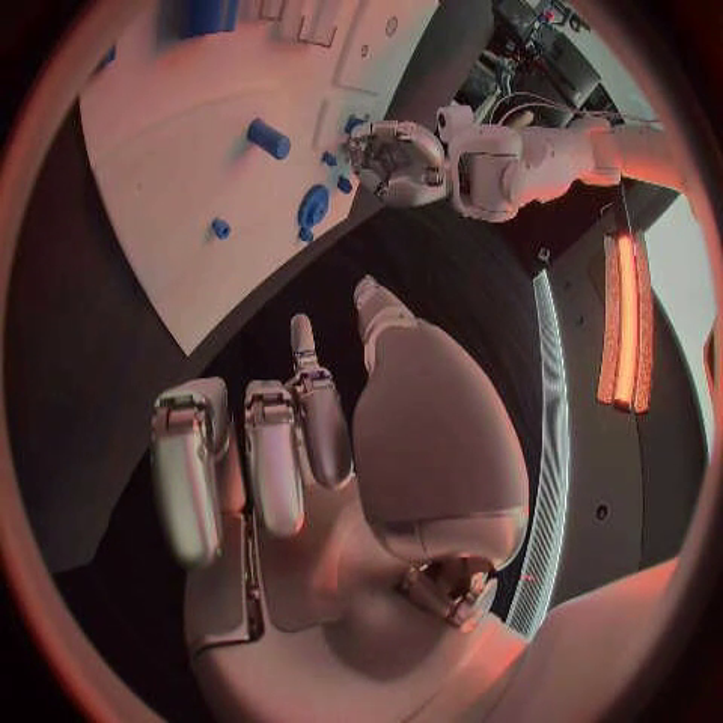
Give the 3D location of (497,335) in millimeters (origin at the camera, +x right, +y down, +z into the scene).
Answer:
(981, -140, 1207)

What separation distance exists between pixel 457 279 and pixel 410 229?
1.345 feet

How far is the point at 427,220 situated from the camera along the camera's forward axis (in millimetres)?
1342

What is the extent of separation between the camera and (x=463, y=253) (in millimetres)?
1381

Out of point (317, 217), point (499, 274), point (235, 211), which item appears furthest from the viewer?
point (499, 274)

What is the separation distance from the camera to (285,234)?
0.27 meters

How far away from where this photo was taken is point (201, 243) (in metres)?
0.14

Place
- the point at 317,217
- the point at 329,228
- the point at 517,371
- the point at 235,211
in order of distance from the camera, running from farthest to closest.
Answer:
the point at 517,371, the point at 329,228, the point at 317,217, the point at 235,211

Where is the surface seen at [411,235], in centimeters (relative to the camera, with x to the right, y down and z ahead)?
(35.7, -64.8, 119.4)

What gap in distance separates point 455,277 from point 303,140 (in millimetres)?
1298

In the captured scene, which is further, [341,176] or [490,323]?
[490,323]

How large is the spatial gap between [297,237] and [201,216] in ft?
0.65

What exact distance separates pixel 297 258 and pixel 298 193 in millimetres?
131

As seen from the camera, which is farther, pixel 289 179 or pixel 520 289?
pixel 520 289

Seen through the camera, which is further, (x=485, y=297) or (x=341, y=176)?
(x=485, y=297)

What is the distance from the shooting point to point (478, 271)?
54.34 inches

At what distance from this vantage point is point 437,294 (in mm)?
1090

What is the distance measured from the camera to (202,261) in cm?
15.6

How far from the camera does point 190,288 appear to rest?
0.528 feet

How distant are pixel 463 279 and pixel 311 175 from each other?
1323mm

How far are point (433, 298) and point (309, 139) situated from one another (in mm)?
1007

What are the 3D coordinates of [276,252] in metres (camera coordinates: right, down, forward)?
(-0.124, -0.133, 0.281)

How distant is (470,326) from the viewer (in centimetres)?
111.7
